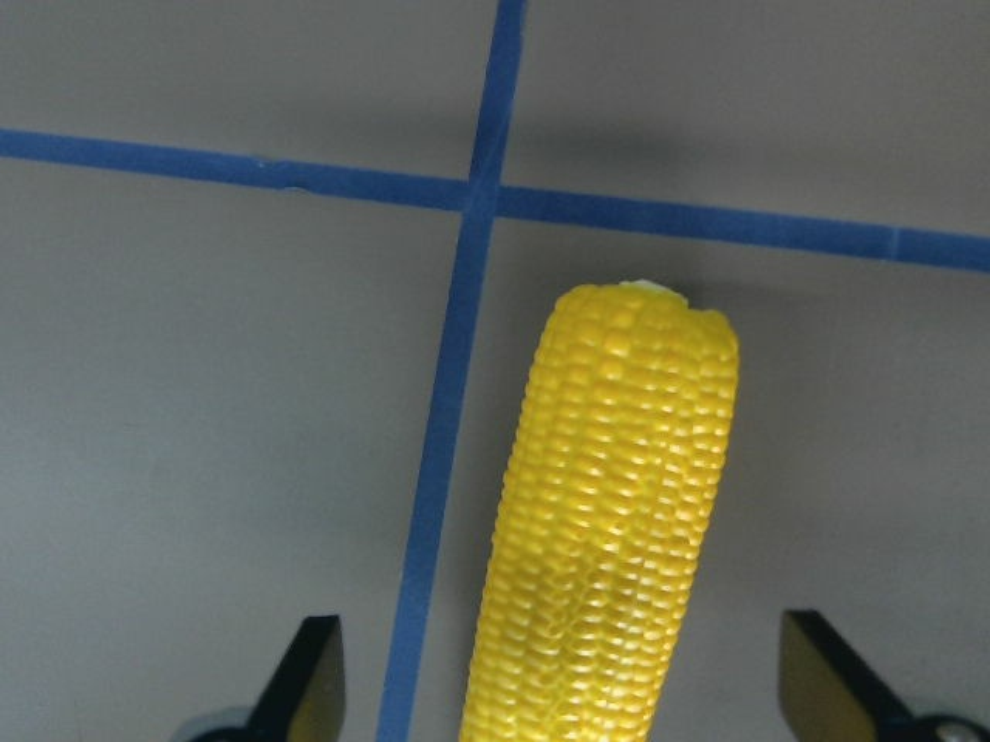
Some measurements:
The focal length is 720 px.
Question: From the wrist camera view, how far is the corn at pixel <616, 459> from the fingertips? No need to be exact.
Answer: 4 cm

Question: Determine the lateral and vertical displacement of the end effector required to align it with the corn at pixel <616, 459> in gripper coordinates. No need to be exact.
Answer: 1 cm right, 4 cm up

